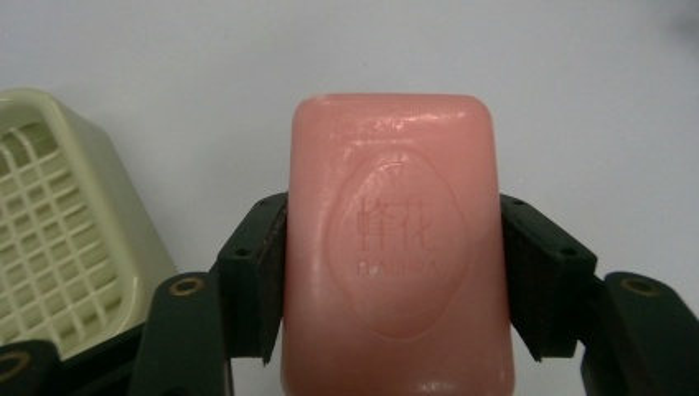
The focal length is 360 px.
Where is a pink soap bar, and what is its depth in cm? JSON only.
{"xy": [396, 317], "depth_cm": 7.1}
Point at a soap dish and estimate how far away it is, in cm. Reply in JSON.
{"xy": [86, 264], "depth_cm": 14.3}
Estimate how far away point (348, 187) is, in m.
0.075
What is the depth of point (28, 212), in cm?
14.9
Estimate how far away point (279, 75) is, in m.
0.193
